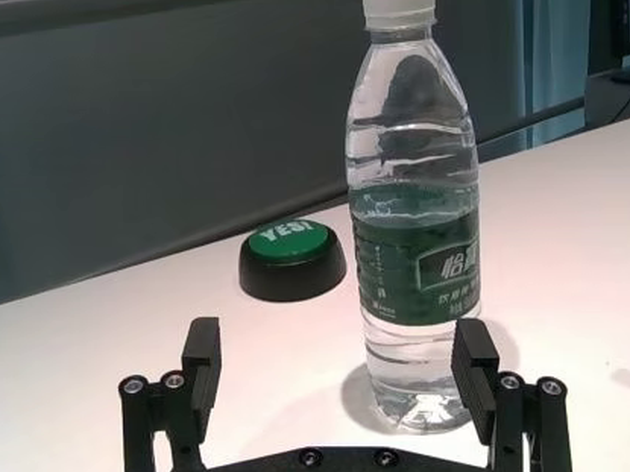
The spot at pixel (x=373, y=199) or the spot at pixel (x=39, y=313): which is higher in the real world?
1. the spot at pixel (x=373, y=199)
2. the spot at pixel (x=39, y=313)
1
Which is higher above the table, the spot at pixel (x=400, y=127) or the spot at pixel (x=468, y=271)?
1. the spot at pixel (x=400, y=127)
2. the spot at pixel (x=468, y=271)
1
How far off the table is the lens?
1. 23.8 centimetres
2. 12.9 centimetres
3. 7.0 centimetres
1
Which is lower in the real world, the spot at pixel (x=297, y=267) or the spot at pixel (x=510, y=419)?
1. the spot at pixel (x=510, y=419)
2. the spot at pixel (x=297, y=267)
2
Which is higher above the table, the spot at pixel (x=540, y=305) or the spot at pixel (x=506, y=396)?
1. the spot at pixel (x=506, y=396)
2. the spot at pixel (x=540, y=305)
1
